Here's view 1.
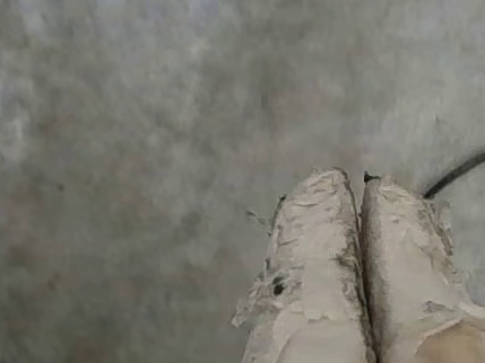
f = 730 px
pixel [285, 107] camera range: 51.2 centimetres
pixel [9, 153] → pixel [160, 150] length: 11.0 centimetres
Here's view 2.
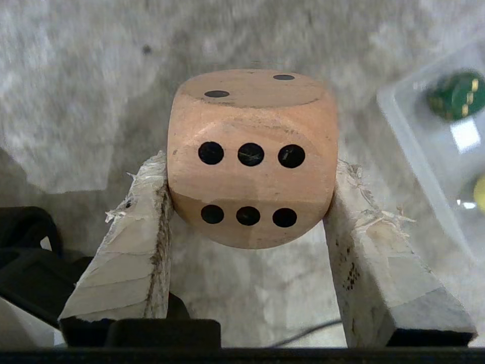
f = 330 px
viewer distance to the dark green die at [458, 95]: 41.4 centimetres
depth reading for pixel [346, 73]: 44.0 centimetres
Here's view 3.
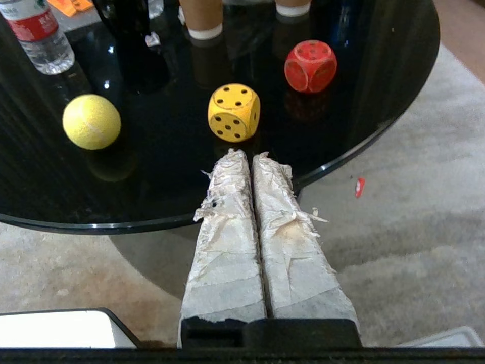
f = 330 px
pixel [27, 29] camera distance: 44.4 centimetres
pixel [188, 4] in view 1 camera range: 51.1 centimetres
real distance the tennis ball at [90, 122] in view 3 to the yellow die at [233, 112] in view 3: 15.9 centimetres
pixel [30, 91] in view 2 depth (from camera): 45.6 centimetres
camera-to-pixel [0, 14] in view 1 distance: 52.6 centimetres
